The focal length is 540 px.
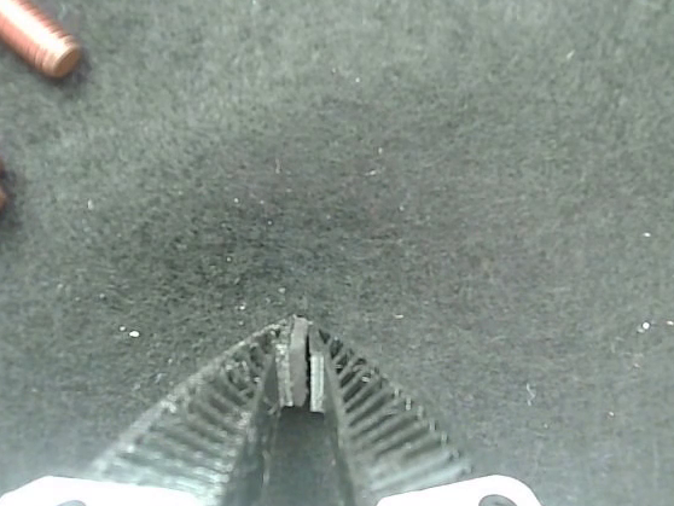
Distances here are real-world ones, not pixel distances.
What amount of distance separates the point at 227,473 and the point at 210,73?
3.72 inches

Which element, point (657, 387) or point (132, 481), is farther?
point (657, 387)

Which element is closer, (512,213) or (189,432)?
(189,432)

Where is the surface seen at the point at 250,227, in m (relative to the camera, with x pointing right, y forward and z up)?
(-0.023, 0.142, 0.007)

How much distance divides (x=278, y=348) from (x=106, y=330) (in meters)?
0.051

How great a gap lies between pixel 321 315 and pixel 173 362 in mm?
41

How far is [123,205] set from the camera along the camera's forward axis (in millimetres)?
138

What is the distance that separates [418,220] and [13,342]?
109 millimetres

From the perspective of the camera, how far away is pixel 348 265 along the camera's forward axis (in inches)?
5.66

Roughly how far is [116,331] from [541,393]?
11.4cm

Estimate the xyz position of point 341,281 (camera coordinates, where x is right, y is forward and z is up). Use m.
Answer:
(0.001, 0.145, -0.008)

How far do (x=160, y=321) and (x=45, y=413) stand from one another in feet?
0.124

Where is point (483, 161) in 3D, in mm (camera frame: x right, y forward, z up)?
(37, 138, 23)

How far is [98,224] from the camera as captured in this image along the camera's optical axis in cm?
13.8

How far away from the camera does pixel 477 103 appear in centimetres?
13.6

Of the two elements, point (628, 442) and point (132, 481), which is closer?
point (132, 481)

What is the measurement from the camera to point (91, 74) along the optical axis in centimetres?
13.7

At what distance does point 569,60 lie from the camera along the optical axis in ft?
0.437

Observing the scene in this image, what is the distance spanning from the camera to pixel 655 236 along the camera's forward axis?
140mm

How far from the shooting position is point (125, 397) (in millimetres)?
143

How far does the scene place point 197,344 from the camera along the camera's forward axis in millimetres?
145
